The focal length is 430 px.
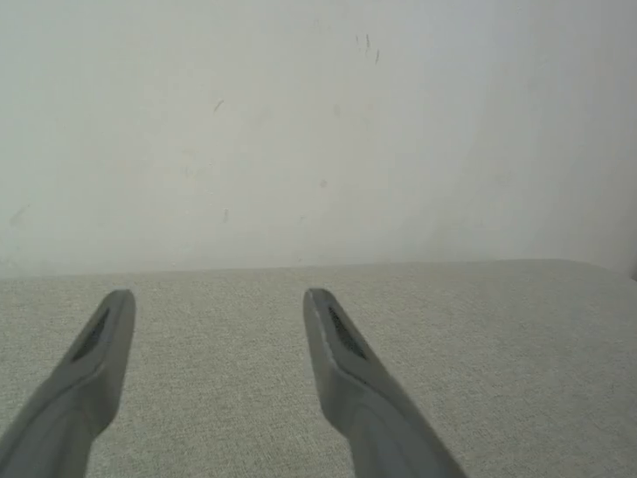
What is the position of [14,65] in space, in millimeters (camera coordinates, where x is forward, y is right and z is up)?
(331, -265, 154)

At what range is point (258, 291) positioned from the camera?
35.2 centimetres

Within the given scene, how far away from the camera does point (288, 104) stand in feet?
1.57

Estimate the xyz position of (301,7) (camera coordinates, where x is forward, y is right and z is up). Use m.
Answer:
(0.434, -0.017, 0.233)

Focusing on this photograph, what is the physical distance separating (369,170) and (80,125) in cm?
35.7

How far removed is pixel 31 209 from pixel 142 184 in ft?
0.39

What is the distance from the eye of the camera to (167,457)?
190 millimetres

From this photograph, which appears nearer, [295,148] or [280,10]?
[280,10]

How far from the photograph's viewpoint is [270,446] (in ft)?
0.69

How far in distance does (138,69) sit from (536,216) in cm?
70.3

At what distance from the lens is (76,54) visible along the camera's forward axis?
0.35 meters

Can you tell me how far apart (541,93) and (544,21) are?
101 millimetres

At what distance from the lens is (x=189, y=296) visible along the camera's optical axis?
32.4 cm

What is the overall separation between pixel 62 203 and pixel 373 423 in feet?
1.46

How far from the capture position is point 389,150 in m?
0.58

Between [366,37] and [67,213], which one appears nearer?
[67,213]

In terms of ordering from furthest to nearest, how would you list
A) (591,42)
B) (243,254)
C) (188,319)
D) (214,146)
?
(591,42)
(243,254)
(214,146)
(188,319)

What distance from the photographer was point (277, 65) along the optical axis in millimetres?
451

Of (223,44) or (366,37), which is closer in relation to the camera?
(223,44)

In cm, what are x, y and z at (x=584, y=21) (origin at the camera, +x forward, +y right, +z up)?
(63.1, 35.1, 29.1)

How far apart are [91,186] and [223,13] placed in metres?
0.22

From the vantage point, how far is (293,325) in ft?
1.03

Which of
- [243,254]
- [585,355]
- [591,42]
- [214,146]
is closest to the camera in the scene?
[585,355]
